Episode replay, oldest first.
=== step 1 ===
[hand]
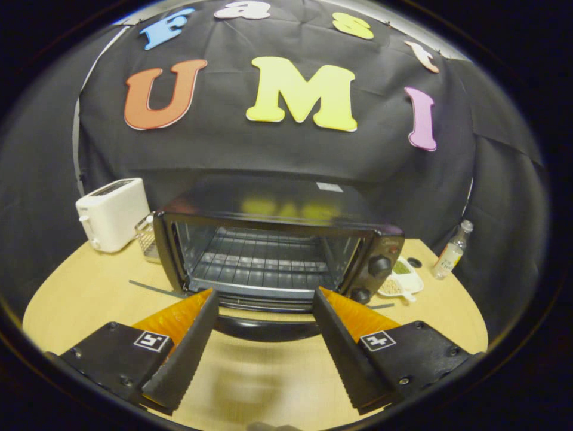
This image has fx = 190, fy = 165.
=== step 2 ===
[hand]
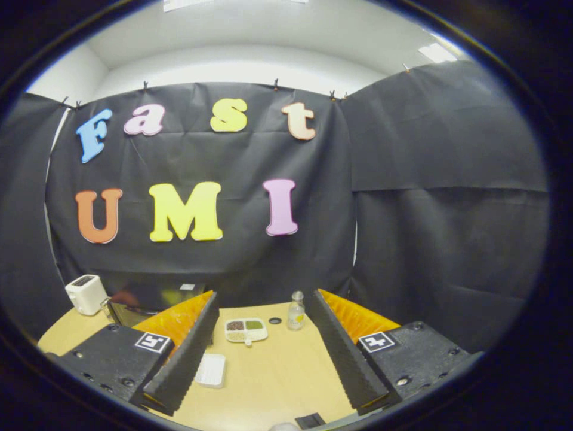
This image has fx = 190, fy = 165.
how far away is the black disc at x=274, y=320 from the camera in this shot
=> 0.70 metres or so.
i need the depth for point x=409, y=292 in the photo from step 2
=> The depth is 0.68 metres.
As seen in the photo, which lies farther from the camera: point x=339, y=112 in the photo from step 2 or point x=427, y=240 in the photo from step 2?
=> Point x=339, y=112 in the photo from step 2 is more distant.
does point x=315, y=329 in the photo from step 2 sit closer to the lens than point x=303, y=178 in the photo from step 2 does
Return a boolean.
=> True
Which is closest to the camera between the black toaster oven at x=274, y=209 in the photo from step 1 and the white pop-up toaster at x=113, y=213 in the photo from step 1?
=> the black toaster oven
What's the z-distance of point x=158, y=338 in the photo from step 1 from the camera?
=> Looks like 0.06 metres.
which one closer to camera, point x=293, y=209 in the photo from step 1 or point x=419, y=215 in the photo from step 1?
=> Should be point x=293, y=209 in the photo from step 1.
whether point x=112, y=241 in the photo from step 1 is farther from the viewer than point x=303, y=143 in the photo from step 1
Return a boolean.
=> False
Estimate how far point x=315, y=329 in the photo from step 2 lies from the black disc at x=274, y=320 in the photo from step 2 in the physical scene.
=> ~0.18 metres
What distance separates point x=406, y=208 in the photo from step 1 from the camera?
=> Roughly 0.67 metres.
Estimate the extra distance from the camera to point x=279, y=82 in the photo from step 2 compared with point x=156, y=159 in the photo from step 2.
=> 0.19 metres behind.
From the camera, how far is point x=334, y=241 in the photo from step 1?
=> About 0.36 metres from the camera.
